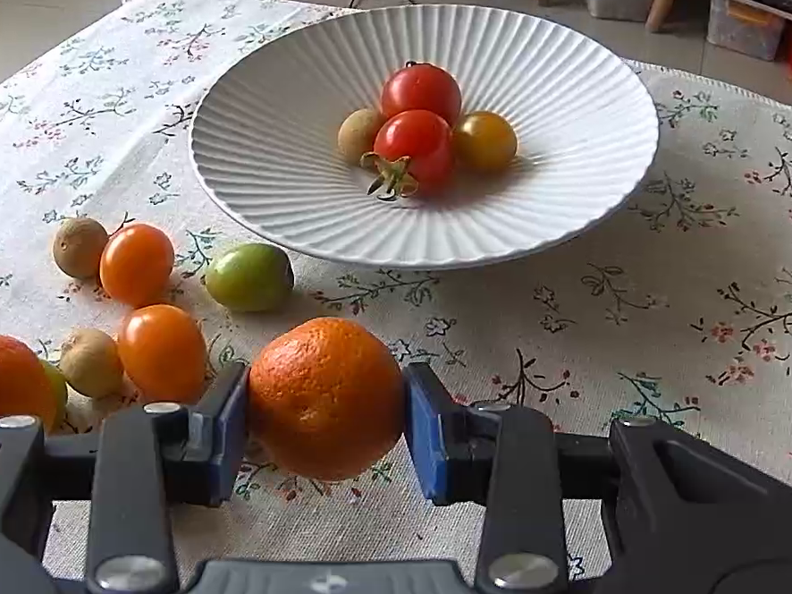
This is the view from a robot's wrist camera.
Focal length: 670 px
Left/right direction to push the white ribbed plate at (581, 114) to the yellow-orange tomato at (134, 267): left.
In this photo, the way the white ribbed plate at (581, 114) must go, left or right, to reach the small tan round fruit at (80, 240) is left.
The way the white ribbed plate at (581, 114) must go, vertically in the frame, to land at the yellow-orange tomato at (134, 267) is down.
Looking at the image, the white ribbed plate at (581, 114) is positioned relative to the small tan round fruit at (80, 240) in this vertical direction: up.
